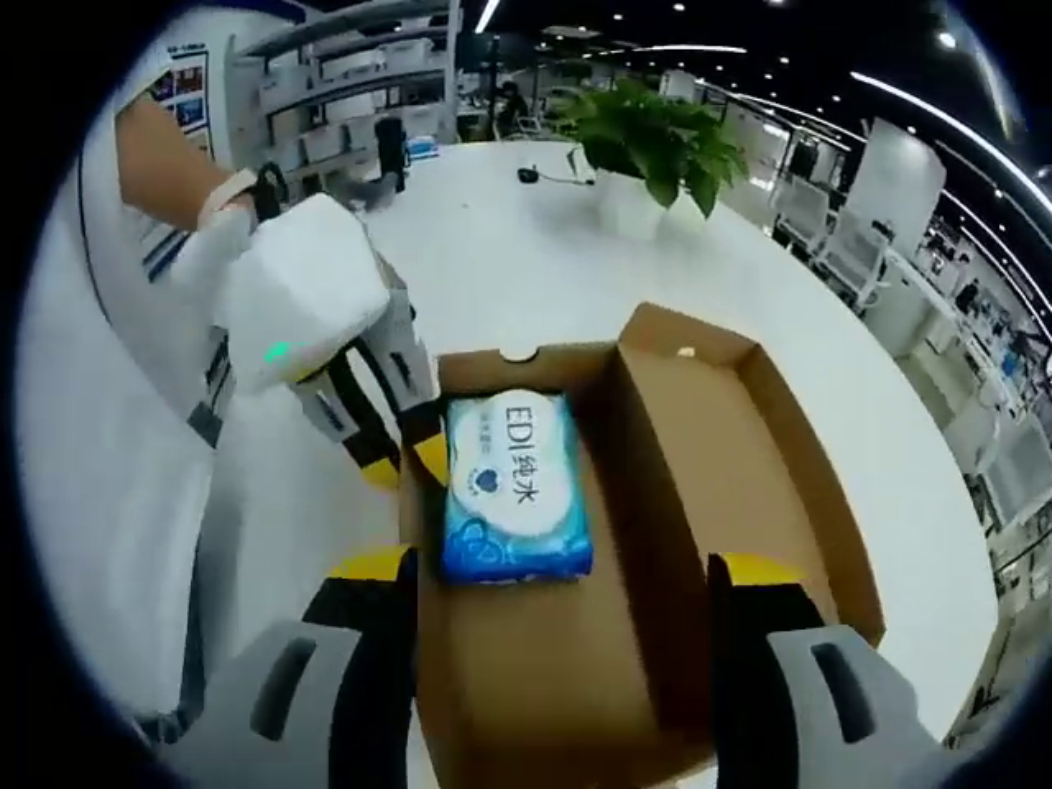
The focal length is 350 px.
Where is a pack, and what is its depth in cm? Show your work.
Location: (512, 487)
Edges: (447, 490), (580, 482)
Span in pixels = √((580 − 447)² + (490 − 482)²) = 133 px
Actual span ≈ 8.7 cm
Depth = focal length × actual span ÷ span in pixels = 350 × 8.7 ÷ 133 = 22.9 cm
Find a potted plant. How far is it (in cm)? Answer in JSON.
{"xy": [650, 138], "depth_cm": 42.7}
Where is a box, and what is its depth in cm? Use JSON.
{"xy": [541, 659], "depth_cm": 19.2}
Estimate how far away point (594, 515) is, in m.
0.264
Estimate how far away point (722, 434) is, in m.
0.240
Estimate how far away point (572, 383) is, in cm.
28.4
